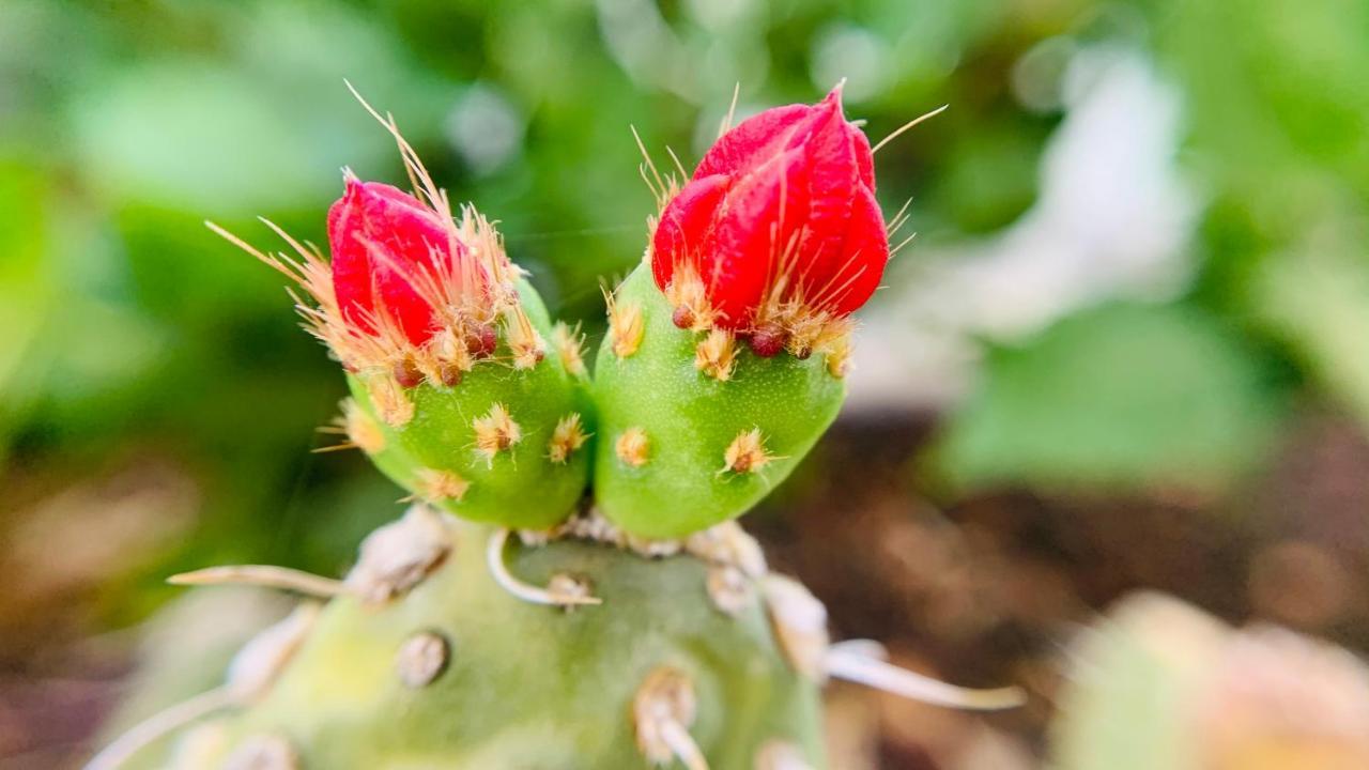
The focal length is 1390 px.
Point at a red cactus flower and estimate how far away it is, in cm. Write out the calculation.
Pixel: (778, 219)
Endpoints: (676, 316), (865, 140)
Apparent size = √((865 − 676)² + (316 − 140)²) = 258 px
Physical size ≈ 1.6 cm
Depth = focal length × physical size ÷ apparent size = 1390 × 1.6 ÷ 258 = 8.6 cm
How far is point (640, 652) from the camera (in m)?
0.101
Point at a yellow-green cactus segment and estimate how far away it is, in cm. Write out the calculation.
Pixel: (534, 672)
Endpoints: (226, 721), (813, 683)
Apparent size = √((813 − 226)² + (721 − 683)²) = 588 px
Physical size ≈ 4.3 cm
Depth = focal length × physical size ÷ apparent size = 1390 × 4.3 ÷ 588 = 10.2 cm
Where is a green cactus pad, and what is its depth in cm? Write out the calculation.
Pixel: (698, 424)
Endpoints: (597, 443), (844, 394)
Apparent size = √((844 − 597)² + (443 − 394)²) = 252 px
Physical size ≈ 1.7 cm
Depth = focal length × physical size ÷ apparent size = 1390 × 1.7 ÷ 252 = 9.4 cm
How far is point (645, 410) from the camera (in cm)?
9.3
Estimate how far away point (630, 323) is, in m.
0.091
